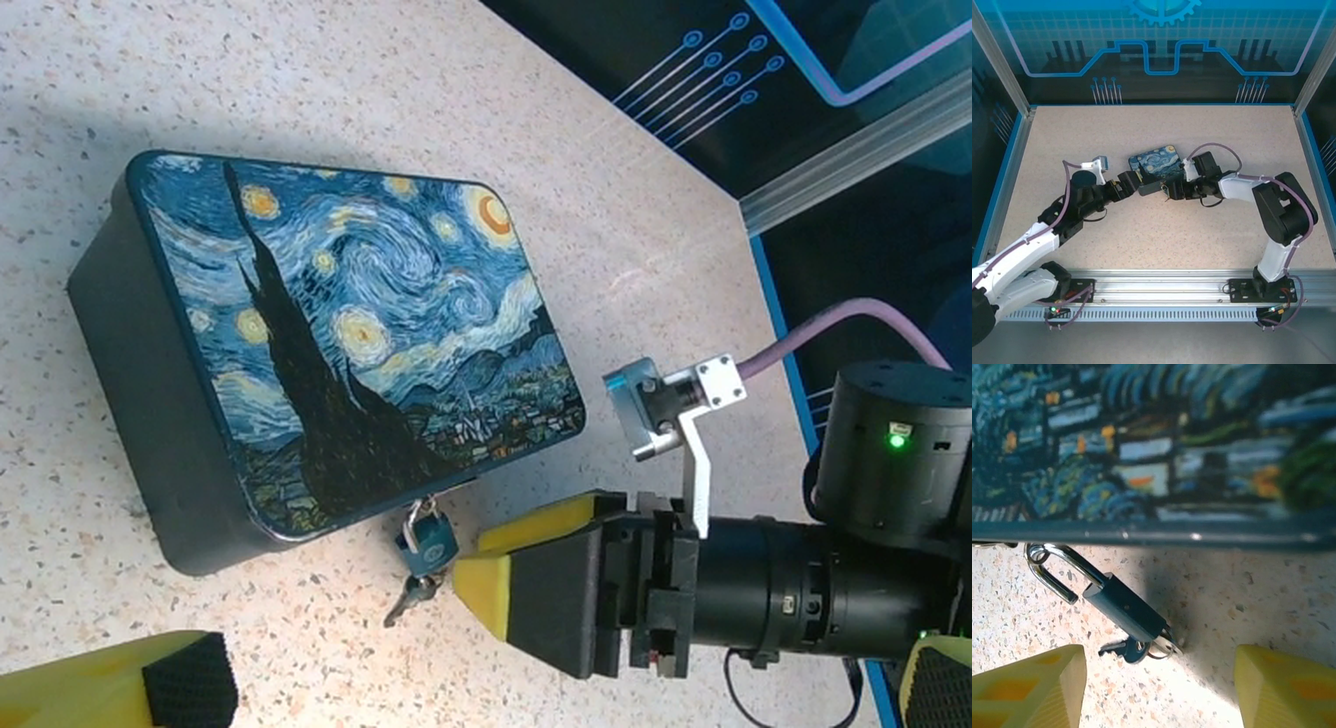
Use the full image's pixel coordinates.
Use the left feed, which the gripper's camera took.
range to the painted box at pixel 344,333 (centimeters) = 24
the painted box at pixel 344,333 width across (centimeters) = 13
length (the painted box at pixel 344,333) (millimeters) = 183
